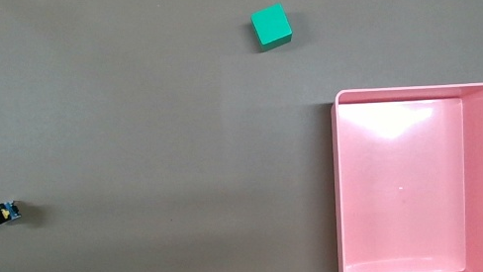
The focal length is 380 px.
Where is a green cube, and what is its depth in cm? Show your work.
Position in the image: (270, 24)
Edge pixels: (257, 33), (287, 21)
Apparent size = √((287 − 257)² + (33 − 21)²) = 32 px
Real size ≈ 4.9 cm
Distance from the camera = focal length × real size / apparent size = 380 × 4.9 / 32 = 58.2 cm
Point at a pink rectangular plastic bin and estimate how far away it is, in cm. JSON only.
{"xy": [420, 150], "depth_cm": 63.8}
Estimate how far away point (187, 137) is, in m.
0.625
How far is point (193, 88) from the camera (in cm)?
61.9
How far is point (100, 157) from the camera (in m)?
0.622
